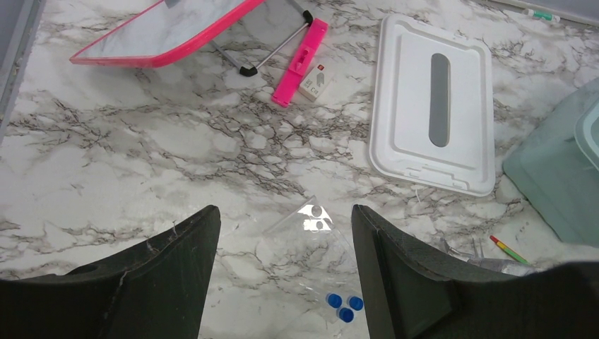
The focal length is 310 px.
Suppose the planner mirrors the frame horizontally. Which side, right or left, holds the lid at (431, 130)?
left
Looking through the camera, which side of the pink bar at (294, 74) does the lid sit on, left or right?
right
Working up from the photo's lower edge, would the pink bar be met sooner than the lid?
no
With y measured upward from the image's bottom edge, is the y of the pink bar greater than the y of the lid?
yes
